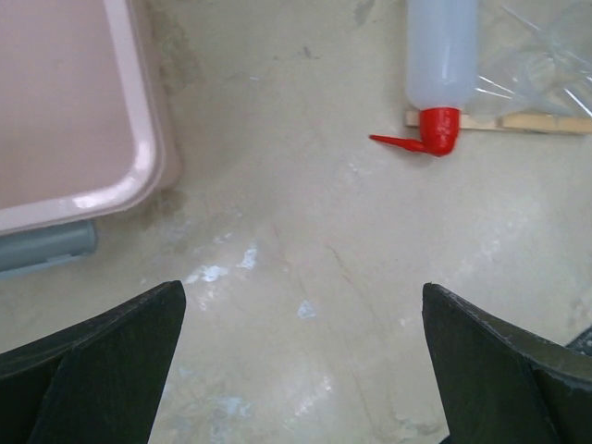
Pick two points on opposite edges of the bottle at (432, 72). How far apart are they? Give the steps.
Actual span ≈ 5.8 cm
Opposite edges: (407, 66), (475, 84)
Span in pixels = √((475 − 407)² + (84 − 66)²) = 70 px
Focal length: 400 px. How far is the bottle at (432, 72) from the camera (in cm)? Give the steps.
Distance from the camera = focal length × actual span ÷ span in pixels = 400 × 5.8 ÷ 70 = 33.1 cm
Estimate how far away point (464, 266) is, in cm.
37.6
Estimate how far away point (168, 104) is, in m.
0.352
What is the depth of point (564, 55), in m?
0.377
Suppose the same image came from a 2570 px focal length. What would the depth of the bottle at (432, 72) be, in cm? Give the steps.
Distance from the camera = focal length × actual span ÷ span in pixels = 2570 × 5.8 ÷ 70 = 212.9 cm
